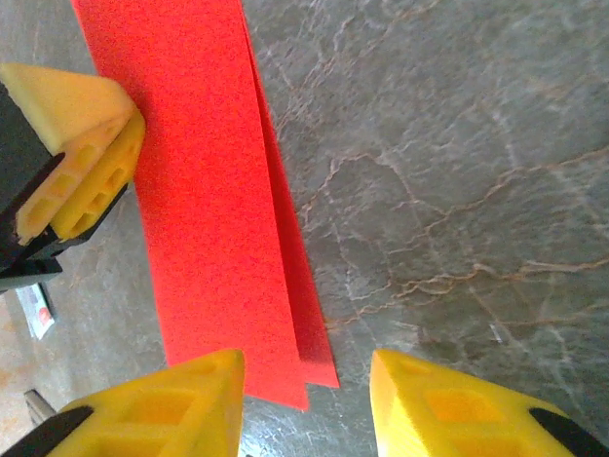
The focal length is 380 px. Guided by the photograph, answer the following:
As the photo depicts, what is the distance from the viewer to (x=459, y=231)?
0.084 m

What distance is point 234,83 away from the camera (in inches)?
4.67

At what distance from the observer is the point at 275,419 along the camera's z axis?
150mm

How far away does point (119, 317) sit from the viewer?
23.8 cm

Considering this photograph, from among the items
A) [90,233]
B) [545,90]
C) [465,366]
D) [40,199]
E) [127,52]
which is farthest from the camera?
[90,233]

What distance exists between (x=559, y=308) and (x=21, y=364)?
2.213 feet

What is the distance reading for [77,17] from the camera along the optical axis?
0.597 feet

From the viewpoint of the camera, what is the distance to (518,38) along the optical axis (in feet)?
0.225

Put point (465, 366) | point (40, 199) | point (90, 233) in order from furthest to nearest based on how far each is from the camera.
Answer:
point (90, 233) → point (40, 199) → point (465, 366)

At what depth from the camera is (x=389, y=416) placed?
3.01 inches

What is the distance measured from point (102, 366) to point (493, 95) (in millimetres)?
314

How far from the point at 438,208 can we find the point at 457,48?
0.110 ft

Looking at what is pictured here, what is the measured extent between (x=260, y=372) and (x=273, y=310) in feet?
0.100

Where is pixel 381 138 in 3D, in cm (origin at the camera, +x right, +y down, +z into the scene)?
(1.9, -2.2, 9.2)

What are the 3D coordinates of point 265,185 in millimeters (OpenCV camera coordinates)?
(-12, -14, 122)

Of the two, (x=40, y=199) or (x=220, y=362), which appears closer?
(x=220, y=362)

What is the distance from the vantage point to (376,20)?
0.280 ft

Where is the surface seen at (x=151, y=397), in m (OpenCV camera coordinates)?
(-0.028, 0.031, 0.071)

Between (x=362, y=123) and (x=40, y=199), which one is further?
(x=40, y=199)

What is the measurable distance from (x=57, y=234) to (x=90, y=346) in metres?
0.179

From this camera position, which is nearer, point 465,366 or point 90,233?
point 465,366

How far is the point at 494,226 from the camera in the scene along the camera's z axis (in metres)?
0.079

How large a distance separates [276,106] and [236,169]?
0.090 ft
